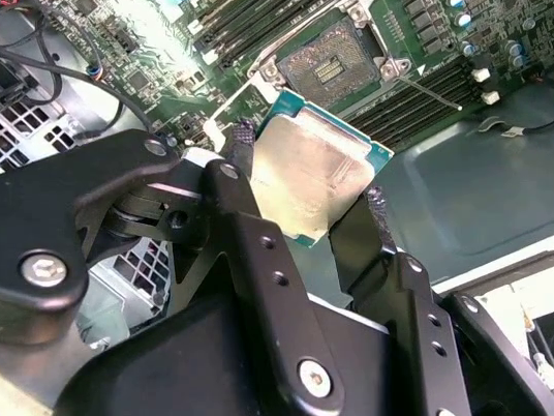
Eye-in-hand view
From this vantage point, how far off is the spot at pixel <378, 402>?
74 millimeters

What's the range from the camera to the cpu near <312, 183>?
146 millimeters

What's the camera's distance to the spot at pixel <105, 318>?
327 millimeters

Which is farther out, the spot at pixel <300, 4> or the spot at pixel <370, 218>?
the spot at pixel <300, 4>

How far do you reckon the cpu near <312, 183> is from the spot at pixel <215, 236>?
61 millimeters

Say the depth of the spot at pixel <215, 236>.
93 millimeters

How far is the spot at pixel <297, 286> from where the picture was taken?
80 millimeters

